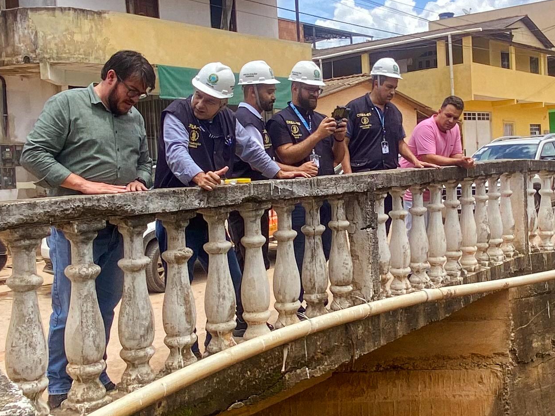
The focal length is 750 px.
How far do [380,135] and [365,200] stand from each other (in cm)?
109

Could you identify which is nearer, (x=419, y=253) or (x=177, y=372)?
(x=177, y=372)

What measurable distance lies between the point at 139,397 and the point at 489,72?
21.5m

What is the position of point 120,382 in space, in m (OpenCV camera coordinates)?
(-0.55, 0.63, 2.80)

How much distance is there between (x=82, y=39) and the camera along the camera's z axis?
12545 mm

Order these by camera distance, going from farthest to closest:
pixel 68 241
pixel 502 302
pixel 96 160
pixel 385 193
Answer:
pixel 502 302 > pixel 385 193 > pixel 96 160 > pixel 68 241

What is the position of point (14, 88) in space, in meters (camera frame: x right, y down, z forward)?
(-4.37, -2.05, 13.19)

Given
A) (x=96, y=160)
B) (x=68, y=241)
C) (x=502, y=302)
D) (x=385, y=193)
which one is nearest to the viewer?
(x=68, y=241)

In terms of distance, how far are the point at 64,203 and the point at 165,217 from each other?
409 mm

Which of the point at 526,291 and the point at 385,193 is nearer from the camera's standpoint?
the point at 385,193

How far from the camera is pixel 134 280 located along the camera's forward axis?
2.74 m

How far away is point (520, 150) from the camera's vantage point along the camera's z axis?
1568 centimetres

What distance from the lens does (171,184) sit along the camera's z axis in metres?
3.77

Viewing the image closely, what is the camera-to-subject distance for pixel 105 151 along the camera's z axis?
3386mm

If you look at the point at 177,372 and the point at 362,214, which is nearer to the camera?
the point at 177,372

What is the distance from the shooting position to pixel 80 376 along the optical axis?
8.48 ft

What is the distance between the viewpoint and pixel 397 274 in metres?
4.07

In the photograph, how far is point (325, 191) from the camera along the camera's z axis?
11.6ft

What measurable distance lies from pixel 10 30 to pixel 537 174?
32.1 ft

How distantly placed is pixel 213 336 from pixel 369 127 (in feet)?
7.13

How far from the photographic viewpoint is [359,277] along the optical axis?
3887 millimetres

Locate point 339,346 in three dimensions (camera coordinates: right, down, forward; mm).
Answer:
(321, 676, 3686)

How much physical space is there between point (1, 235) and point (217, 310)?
2.94ft
